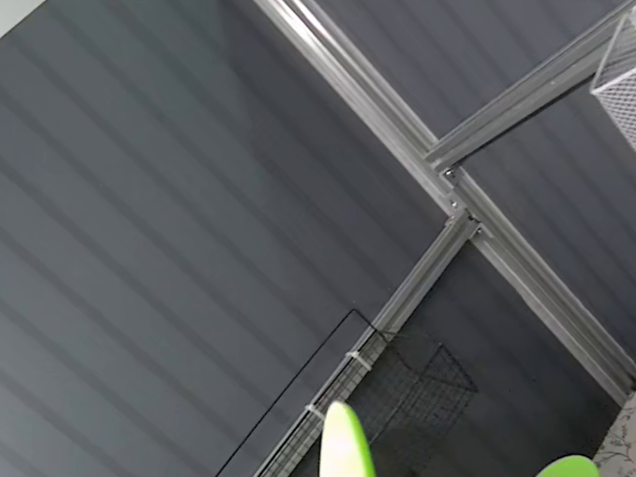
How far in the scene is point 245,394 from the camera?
823 millimetres

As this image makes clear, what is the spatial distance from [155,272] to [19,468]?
0.259 metres

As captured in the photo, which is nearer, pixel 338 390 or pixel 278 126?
pixel 338 390

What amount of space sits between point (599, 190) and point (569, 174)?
0.136 ft

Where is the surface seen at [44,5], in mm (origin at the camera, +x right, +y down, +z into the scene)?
(-319, -252, 852)

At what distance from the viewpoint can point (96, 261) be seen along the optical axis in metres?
0.808

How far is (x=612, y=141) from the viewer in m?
0.690

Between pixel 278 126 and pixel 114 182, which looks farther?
pixel 278 126

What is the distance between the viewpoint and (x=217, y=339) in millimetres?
828

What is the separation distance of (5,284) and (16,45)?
0.872 feet

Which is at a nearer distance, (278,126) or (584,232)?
(584,232)

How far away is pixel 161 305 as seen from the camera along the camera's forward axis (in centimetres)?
81.7

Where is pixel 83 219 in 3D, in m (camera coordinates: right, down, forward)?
(-0.275, -0.013, 0.813)

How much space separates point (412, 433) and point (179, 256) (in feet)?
1.253

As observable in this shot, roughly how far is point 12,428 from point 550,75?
2.286ft

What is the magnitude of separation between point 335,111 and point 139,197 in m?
0.293

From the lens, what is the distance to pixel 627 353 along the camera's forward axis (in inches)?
37.68

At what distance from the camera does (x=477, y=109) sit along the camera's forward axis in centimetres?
81.7

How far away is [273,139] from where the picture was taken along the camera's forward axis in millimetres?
900

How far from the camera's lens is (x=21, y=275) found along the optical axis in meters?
0.782

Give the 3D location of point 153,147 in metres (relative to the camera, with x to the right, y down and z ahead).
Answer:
(-0.201, -0.099, 0.853)
